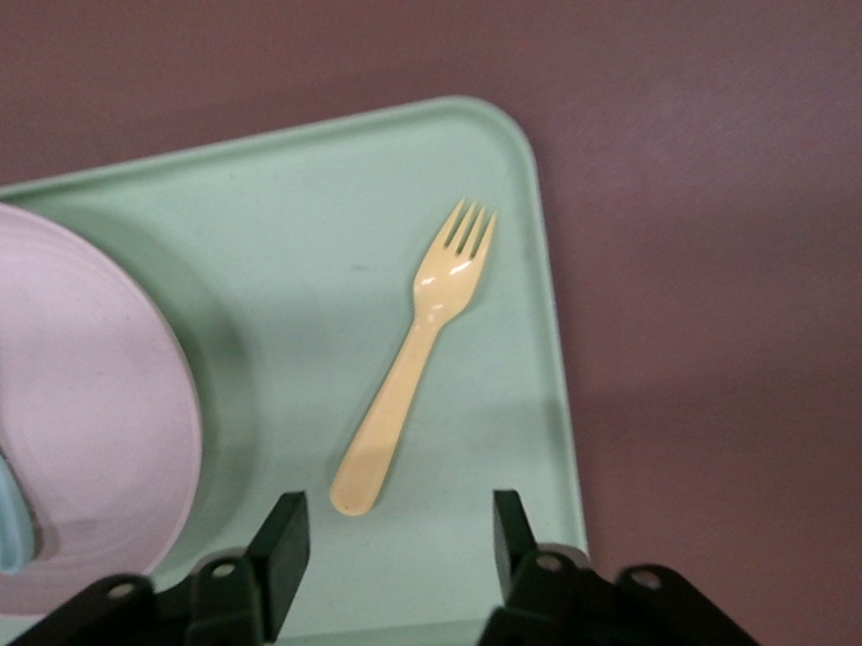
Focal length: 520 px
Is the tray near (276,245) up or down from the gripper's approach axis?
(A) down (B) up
B
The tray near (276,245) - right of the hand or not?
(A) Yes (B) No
B
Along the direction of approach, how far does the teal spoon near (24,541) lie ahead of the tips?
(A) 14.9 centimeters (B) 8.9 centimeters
B
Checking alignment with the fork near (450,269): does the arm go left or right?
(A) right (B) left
A
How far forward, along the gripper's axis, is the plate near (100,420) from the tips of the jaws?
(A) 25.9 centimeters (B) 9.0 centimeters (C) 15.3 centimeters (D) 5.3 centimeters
B
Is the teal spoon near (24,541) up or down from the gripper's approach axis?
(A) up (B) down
B
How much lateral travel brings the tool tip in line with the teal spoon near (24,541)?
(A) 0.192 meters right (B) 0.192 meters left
B
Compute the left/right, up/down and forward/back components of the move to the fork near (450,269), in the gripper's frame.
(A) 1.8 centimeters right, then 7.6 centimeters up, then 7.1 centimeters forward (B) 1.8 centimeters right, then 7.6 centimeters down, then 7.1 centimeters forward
A
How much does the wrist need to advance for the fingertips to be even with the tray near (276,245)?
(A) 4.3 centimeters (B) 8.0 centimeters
B
